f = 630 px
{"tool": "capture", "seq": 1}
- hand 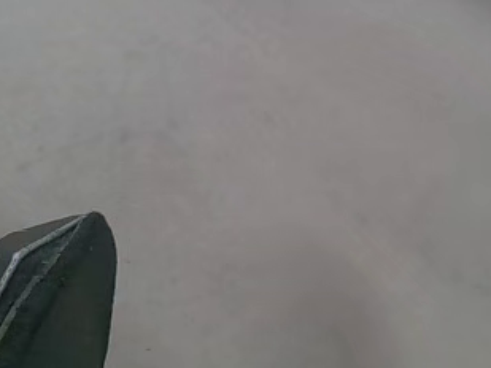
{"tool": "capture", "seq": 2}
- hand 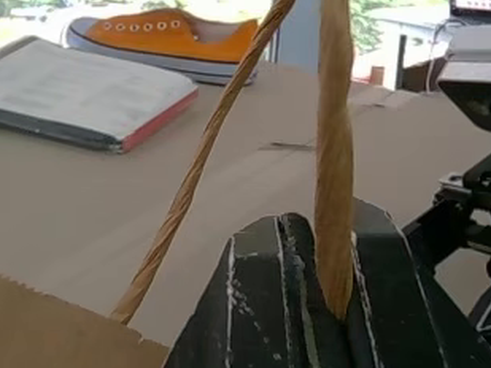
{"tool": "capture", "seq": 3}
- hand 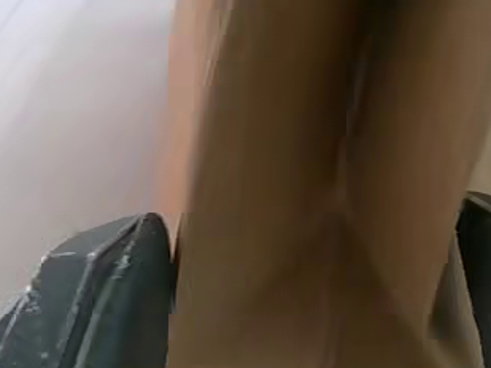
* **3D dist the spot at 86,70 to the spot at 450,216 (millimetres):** 214
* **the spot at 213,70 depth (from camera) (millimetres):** 83
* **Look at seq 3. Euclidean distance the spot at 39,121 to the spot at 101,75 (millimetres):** 38
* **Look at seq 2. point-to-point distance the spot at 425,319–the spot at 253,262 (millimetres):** 20
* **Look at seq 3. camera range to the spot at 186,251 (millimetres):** 93
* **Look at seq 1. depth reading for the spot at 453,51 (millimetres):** 198
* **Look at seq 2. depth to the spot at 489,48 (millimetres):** 244
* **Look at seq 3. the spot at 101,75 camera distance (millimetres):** 268
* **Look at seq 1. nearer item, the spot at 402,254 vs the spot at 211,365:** spot at 211,365
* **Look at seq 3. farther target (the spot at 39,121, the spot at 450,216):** spot at 39,121
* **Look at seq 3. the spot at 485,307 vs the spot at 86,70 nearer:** spot at 485,307
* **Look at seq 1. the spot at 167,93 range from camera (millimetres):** 158
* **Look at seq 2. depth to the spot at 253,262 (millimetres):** 72
